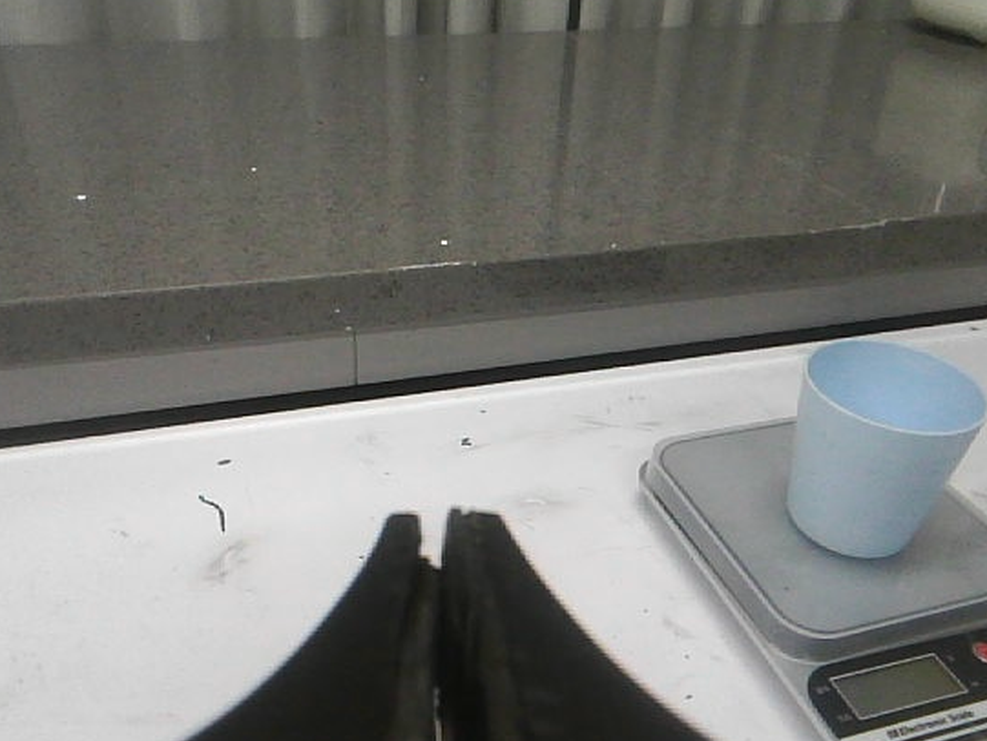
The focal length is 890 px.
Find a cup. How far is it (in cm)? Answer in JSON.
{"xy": [883, 444], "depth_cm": 37.2}
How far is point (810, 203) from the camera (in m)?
0.645
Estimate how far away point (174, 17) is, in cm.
102.6
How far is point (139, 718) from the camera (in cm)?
38.2
